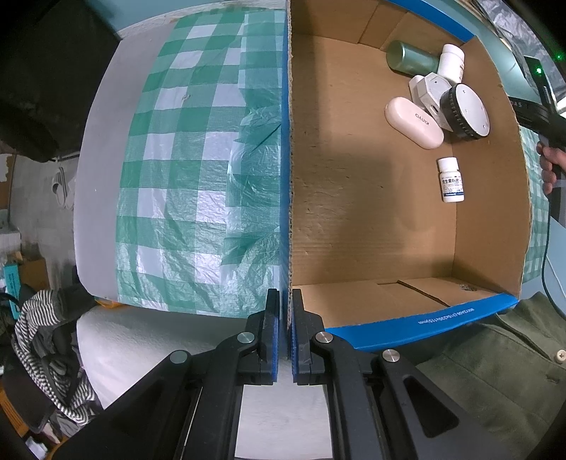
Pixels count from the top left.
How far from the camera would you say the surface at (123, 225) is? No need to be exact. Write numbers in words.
One hundred eighty-seven millimetres
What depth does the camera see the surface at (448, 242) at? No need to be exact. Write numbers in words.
Two hundred four millimetres
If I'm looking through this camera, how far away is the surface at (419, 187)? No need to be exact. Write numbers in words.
One hundred ninety-seven millimetres
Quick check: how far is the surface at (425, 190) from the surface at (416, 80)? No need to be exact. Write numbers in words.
One hundred thirty-two millimetres
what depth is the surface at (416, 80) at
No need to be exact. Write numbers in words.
One hundred sixty-two millimetres
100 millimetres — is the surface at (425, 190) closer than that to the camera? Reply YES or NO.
NO
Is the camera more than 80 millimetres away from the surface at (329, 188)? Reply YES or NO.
YES
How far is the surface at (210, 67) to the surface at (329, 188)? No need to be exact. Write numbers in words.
One hundred ninety millimetres
